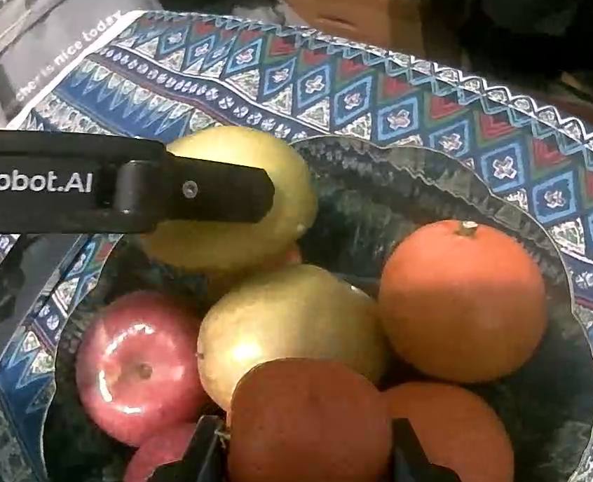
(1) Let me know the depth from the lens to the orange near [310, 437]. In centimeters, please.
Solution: 9 cm
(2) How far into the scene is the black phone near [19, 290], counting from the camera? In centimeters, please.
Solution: 28 cm
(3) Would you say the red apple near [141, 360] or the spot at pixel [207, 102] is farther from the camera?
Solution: the spot at pixel [207, 102]
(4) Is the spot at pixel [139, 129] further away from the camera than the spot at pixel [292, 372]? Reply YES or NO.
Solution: YES
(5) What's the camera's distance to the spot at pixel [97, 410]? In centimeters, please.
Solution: 16 cm
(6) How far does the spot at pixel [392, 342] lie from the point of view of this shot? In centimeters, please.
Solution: 15 cm
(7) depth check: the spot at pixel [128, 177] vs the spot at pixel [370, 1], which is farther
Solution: the spot at pixel [370, 1]
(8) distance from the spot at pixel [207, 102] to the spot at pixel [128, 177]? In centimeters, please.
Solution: 27 cm
